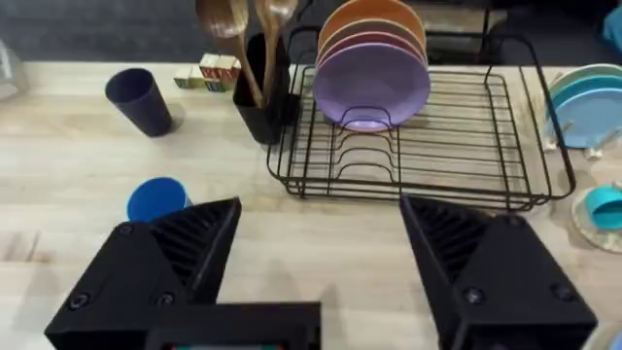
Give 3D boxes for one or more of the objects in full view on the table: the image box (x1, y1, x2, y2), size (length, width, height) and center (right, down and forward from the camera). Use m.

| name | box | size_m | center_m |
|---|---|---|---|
| dark purple cup | [105, 68, 172, 137] | [0.080, 0.073, 0.102] | [-0.280, -0.114, 0.596] |

